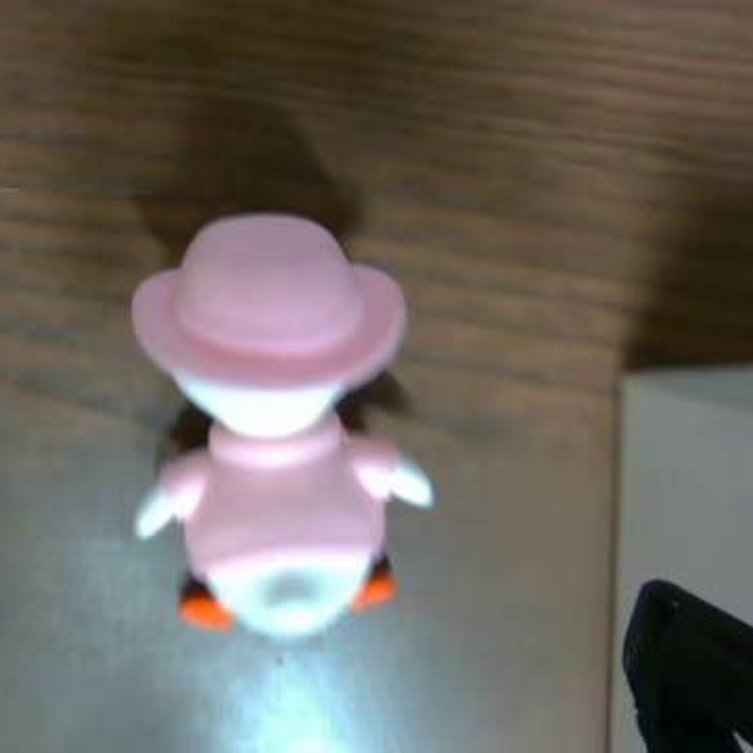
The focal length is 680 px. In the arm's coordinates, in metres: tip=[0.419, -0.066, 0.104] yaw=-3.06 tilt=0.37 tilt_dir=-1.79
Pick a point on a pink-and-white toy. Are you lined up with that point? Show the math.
Pink-and-white toy: pixel (270, 323)
Where the gripper would land: (256, 487)
Gap right in the picture ≈ 0.002 m
Gap up in the picture ≈ 0.040 m
Picture right, in the arm's axes = (cos(yaw), sin(yaw)) = (cos(-3.06), sin(-3.06)) = (-0.997, -0.082)
Picture up, in the arm's axes = (-sin(yaw), cos(yaw)) = (0.082, -0.997)
Move = gap right × picture right + gap up × picture up = 0.002 × (-0.997, -0.082) + 0.040 × (0.082, -0.997) = (0.001, -0.040) m
Target = tip + move = (0.419, -0.066) + (0.001, -0.040) = (0.420, -0.106) m
Length of the move = √(0.001² + (-0.040)²) = 0.040 m
Lined up (within 0.02 m)? 0.040 ≥ 0.02, so no
